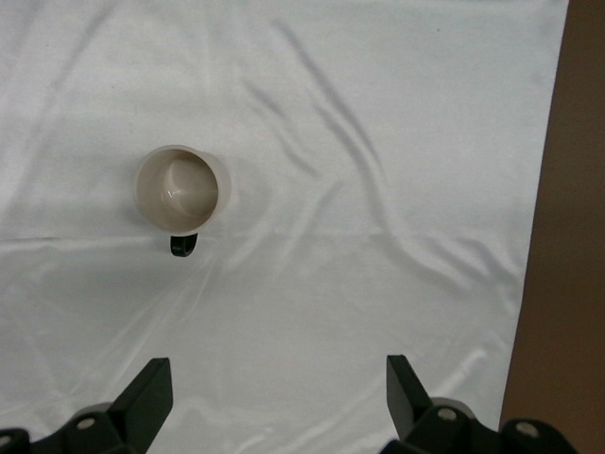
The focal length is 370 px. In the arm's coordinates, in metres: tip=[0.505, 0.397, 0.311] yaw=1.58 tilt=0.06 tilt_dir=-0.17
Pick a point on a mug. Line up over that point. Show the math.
Mug: at (181, 182)
Going straight down, the gripper lands at: (296, 232)
Offset right in the image ≈ -0.142 m
Offset up in the image ≈ 0.068 m
Image right, in the arm's axes = (cos(yaw), sin(yaw)) = (cos(1.58), sin(1.58)) = (-0.009, 1.000)
Image up, in the arm's axes = (-sin(yaw), cos(yaw)) = (-1.000, -0.009)
Move = offset right * image right + offset up * image up = -0.142 * (-0.009, 1.000) + 0.068 * (-1.000, -0.009) = (-0.067, -0.143) m
Target = tip + move = (0.505, 0.397) + (-0.067, -0.143) = (0.438, 0.254) m
Length of the move = sqrt((-0.067)^2 + (-0.143)^2) = 0.158 m
Lined up to begin with (within 0.02 m)? 0.158 >= 0.02, so no
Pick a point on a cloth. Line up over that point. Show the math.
Cloth: at (374, 128)
Going straight down, the gripper lands at: (296, 232)
Offset right in the image ≈ 0.100 m
Offset up in the image ≈ 0.131 m
Image right, in the arm's axes = (cos(yaw), sin(yaw)) = (cos(1.58), sin(1.58)) = (-0.009, 1.000)
Image up, in the arm's axes = (-sin(yaw), cos(yaw)) = (-1.000, -0.009)
Move = offset right * image right + offset up * image up = 0.100 * (-0.009, 1.000) + 0.131 * (-1.000, -0.009) = (-0.132, 0.099) m
Target = tip + move = (0.505, 0.397) + (-0.132, 0.099) = (0.373, 0.496) m
Length of the move = sqrt((-0.132)^2 + 0.099^2) = 0.165 m
Lined up to begin with (within 0.02 m)? 0.165 >= 0.02, so no
